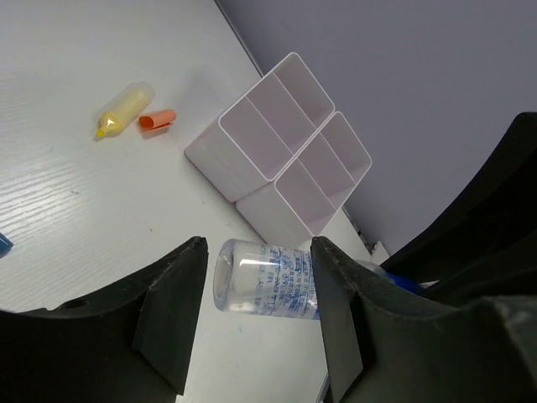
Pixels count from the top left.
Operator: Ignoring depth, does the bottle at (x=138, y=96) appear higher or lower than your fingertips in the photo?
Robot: higher
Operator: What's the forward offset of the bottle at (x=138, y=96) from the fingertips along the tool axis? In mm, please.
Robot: approx. 245 mm
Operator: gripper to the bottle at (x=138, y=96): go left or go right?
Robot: left
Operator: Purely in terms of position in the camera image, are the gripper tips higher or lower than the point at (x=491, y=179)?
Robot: lower
